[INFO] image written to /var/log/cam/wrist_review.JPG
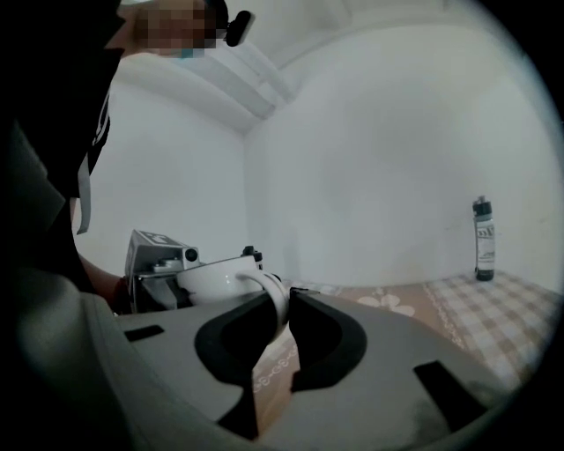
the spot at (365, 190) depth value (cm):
47.6
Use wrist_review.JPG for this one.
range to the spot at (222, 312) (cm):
6.4
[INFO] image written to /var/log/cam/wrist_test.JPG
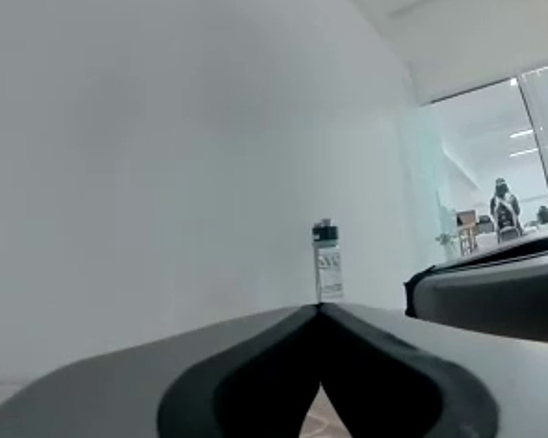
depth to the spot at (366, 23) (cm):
167.9
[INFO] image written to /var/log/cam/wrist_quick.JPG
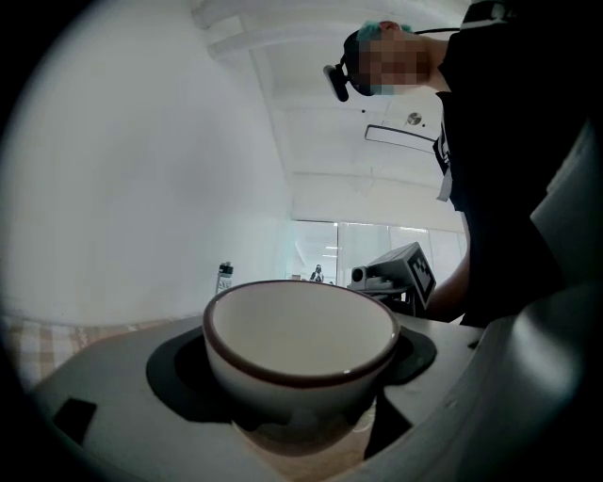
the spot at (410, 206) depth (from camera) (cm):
312.7
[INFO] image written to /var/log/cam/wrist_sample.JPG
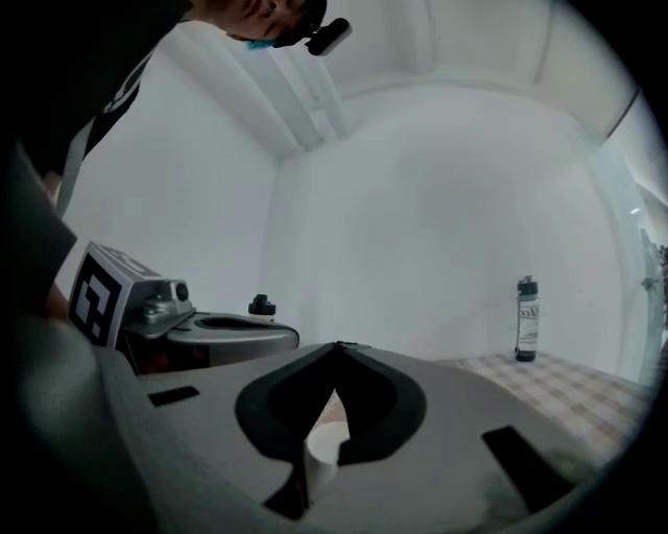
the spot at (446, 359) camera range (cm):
42.4
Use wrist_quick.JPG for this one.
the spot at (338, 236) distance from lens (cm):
331.4
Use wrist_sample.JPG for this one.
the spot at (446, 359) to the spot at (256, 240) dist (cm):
99.1
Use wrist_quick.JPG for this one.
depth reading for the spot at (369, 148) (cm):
224.9
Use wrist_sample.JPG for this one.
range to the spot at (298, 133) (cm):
76.6
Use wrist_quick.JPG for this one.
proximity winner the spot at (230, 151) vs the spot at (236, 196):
spot at (230, 151)
